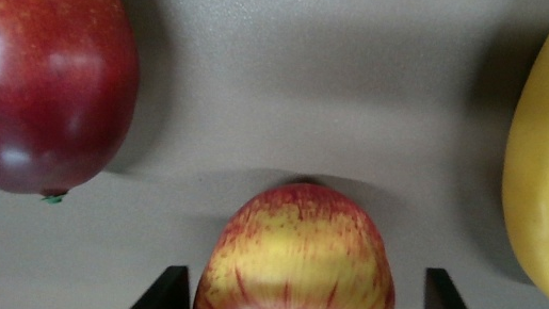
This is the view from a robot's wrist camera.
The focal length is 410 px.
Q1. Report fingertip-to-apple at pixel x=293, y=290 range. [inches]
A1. 1.7 inches away.

